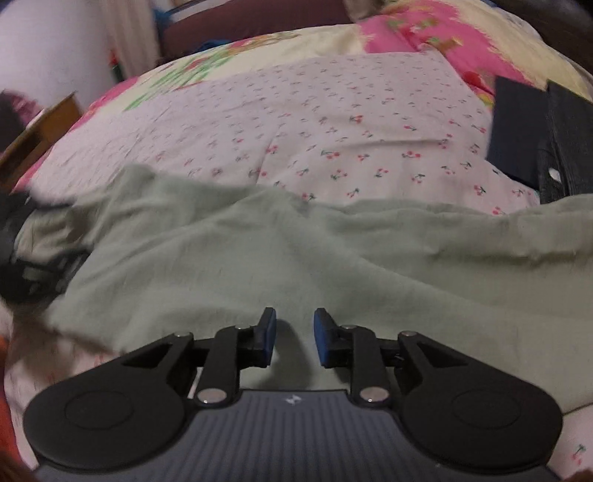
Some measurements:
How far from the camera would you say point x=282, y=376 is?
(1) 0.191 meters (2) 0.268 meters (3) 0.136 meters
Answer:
(3)
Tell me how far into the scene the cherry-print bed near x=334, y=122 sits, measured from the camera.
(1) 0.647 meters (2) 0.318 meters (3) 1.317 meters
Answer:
(2)
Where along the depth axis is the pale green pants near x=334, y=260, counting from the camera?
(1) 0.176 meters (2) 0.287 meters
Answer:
(1)
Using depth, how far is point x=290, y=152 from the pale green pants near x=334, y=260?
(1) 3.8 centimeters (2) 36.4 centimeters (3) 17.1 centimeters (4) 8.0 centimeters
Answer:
(3)
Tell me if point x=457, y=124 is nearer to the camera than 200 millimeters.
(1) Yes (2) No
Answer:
(2)
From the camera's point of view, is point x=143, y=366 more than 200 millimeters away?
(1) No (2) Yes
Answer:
(1)
